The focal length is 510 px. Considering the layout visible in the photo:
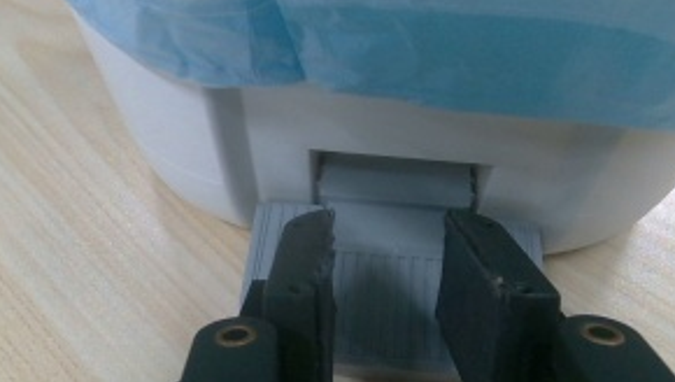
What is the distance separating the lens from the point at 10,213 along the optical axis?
5.67 inches

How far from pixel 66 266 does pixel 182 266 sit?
0.100 feet

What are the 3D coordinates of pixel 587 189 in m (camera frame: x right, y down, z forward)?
(0.055, 0.000, 0.111)

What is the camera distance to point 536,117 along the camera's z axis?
81mm

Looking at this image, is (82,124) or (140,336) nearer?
(140,336)

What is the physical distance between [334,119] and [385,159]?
1.4cm

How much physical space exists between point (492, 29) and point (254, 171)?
2.67 inches

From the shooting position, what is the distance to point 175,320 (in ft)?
0.40

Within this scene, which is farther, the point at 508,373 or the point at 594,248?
the point at 594,248

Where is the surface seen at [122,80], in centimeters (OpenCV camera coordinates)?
(-4.6, -2.4, 11.0)

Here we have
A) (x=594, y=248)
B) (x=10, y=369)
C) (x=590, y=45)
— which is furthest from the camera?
(x=594, y=248)

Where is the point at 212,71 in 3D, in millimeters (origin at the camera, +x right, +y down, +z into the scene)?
(-21, -20, 86)

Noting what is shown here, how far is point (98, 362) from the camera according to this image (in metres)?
0.12

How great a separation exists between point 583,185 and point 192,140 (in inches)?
3.42

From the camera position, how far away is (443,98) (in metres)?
0.08

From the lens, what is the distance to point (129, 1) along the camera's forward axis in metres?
0.07

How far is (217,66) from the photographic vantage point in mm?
85

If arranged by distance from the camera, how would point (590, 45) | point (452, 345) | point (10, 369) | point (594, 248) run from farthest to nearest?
1. point (594, 248)
2. point (10, 369)
3. point (452, 345)
4. point (590, 45)

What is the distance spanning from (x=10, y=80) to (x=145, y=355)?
12.6 centimetres

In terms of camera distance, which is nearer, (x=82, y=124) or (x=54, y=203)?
(x=54, y=203)

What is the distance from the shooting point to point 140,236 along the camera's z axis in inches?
5.45

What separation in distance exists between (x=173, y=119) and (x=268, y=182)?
2.5cm

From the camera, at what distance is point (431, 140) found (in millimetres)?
107
